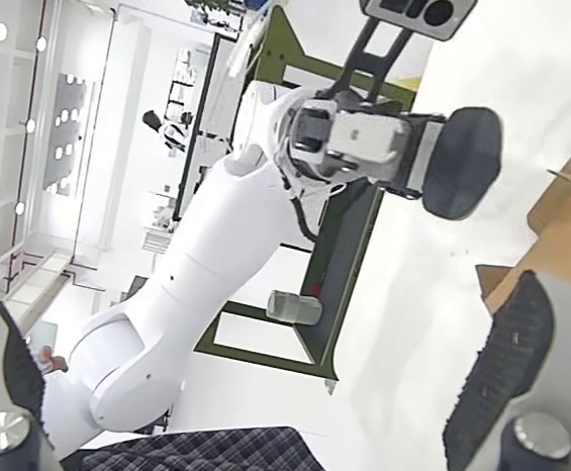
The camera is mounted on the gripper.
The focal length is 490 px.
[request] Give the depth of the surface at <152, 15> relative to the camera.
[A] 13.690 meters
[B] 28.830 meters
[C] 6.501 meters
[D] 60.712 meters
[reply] [C] 6.501 meters
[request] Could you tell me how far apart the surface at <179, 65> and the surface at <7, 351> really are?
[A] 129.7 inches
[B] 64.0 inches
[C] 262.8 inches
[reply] [C] 262.8 inches
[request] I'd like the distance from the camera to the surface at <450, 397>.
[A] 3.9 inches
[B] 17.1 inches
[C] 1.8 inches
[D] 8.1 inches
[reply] [B] 17.1 inches
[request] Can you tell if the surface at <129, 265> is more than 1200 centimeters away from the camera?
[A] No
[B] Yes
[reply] [A] No
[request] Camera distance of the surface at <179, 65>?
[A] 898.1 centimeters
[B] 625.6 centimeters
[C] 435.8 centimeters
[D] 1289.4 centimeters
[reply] [B] 625.6 centimeters
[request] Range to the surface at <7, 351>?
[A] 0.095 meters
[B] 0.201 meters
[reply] [A] 0.095 meters
